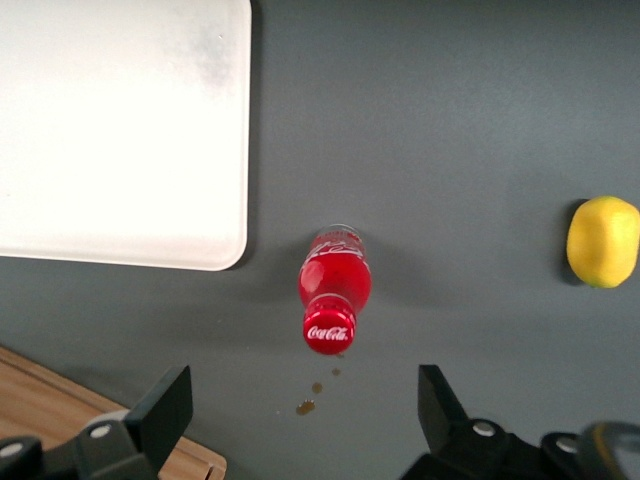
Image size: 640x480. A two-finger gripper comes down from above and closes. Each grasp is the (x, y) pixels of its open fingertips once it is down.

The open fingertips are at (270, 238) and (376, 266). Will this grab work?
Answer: No

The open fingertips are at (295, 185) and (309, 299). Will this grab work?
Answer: No

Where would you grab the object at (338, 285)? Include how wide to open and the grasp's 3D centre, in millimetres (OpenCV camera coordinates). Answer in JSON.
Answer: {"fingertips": [[285, 303], [374, 298]], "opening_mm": 52, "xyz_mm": [3, 36, 226]}

